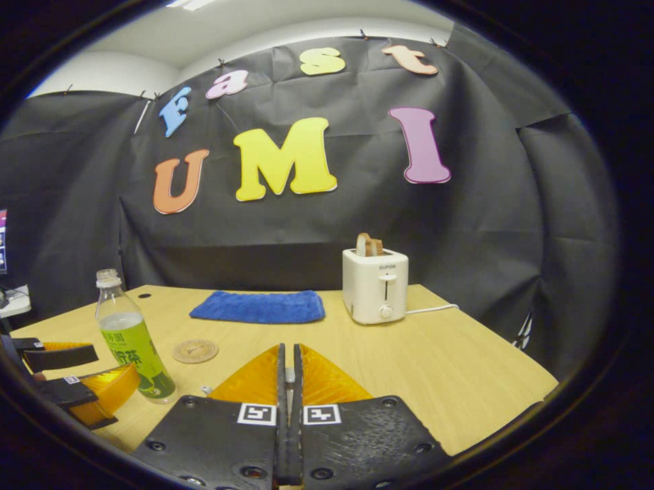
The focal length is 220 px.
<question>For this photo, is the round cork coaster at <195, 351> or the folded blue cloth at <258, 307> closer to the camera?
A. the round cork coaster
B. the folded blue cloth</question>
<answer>A.</answer>
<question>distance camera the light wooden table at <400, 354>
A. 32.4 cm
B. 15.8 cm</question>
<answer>A.</answer>
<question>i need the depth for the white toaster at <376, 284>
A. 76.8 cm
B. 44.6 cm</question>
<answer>B.</answer>
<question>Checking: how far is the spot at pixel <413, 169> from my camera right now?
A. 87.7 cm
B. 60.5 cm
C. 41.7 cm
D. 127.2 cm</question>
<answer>B.</answer>
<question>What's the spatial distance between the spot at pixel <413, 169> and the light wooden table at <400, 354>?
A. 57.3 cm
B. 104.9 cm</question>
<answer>A.</answer>
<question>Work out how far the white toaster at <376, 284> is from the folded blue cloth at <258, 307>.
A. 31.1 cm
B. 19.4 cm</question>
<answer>A.</answer>
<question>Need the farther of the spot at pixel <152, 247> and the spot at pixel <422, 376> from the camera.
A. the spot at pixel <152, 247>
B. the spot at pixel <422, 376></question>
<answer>A.</answer>
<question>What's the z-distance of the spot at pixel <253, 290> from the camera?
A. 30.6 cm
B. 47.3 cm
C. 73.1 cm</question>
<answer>C.</answer>
